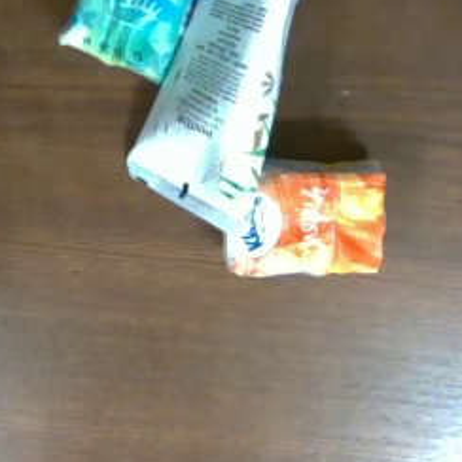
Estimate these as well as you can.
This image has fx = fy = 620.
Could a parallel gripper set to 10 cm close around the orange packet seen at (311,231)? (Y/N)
Y
